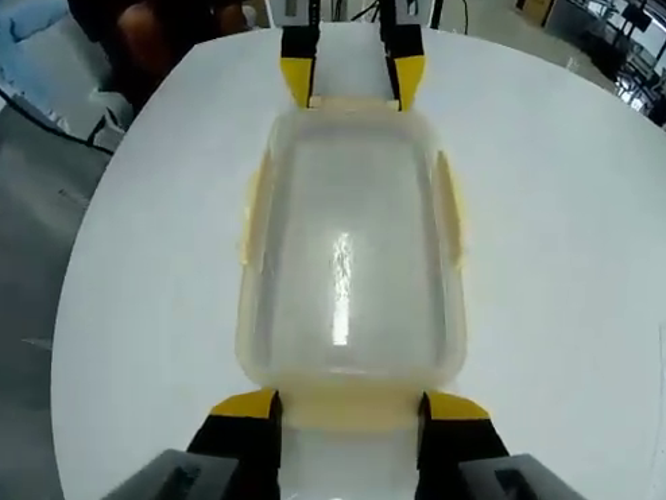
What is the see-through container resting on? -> The container is resting on a white table.
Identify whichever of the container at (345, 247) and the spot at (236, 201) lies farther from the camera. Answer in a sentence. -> That's the spot at (236, 201).
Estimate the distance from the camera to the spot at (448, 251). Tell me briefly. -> Maybe 5.7 in.
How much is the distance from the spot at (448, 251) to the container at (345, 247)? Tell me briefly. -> Roughly 2.2 in.
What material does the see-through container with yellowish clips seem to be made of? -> It seems to be made of plastic.
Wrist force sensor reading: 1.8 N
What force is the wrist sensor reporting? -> The wrist sensor is reporting a force of 1.8 N.
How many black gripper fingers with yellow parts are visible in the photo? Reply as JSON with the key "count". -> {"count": 4}
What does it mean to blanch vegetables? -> Blanching means briefly boiling vegetables and then cooling them quickly in ice water.
